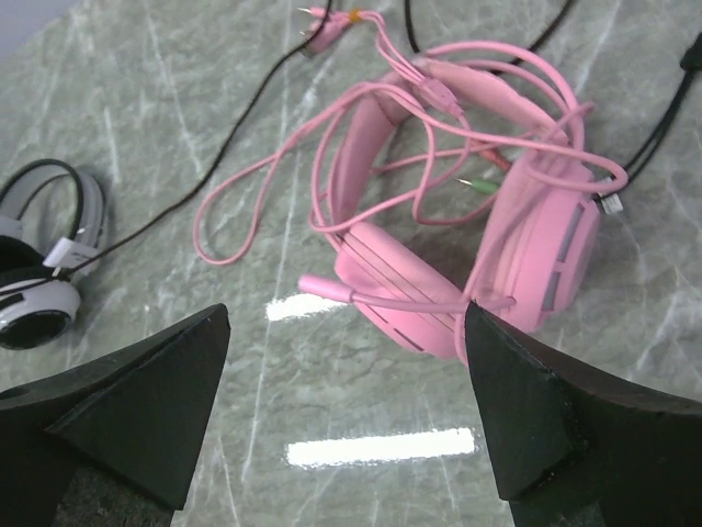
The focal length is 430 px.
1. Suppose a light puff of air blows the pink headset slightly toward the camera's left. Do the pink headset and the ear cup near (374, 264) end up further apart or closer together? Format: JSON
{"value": "closer together"}
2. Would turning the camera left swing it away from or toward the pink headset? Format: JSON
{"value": "away from"}
